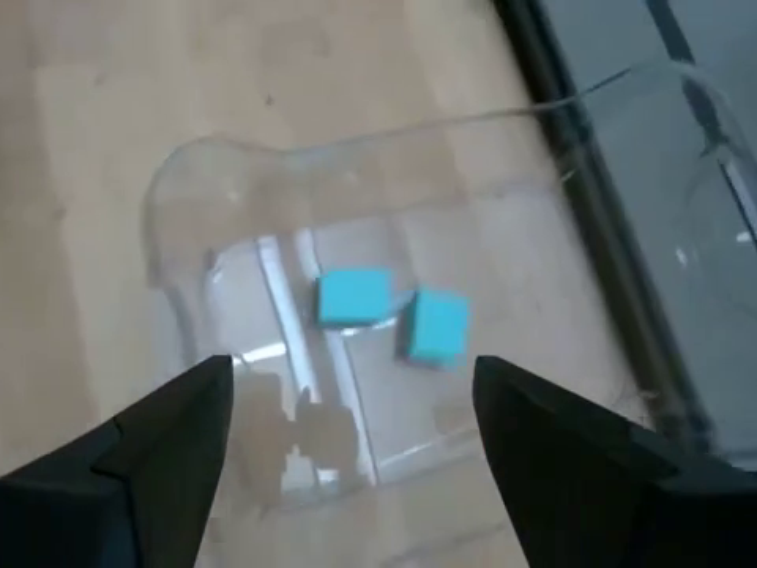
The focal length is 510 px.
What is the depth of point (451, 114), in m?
0.321
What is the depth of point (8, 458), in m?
0.254
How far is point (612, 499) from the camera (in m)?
0.065
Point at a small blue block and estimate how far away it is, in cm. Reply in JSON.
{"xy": [354, 291], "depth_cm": 26.9}
